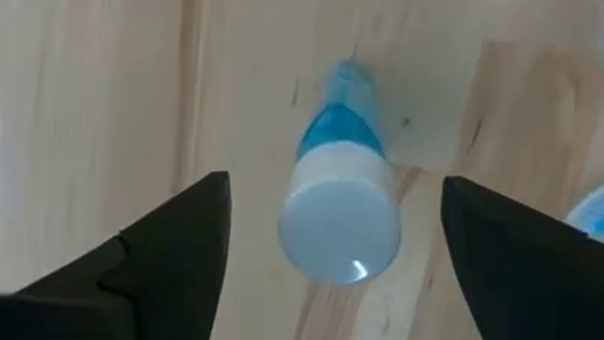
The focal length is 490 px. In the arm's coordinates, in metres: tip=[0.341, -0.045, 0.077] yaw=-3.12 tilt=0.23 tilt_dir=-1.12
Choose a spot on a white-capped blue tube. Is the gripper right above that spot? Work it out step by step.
White-capped blue tube: at (337, 217)
Where the gripper would land: (338, 195)
Error right in the image ≈ 0.000 m
Error up in the image ≈ 0.000 m
Image right, in the arm's axes = (cos(yaw), sin(yaw)) = (cos(-3.12), sin(-3.12)) = (-1.000, -0.022)
Image up, in the arm's axes = (-sin(yaw), cos(yaw)) = (0.022, -1.000)
Move = error right × image right + error up × image up = 0.000 × (-1.000, -0.022) + 0.000 × (0.022, -1.000) = (0.000, 0.000) m
New position = tip + move = (0.341, -0.045) + (0.000, 0.000) = (0.341, -0.045) m
Distance to move = √(0.000² + 0.000²) = 0.000 m
Lined up (within 0.02 m)? 0.000 < 0.02, so yes
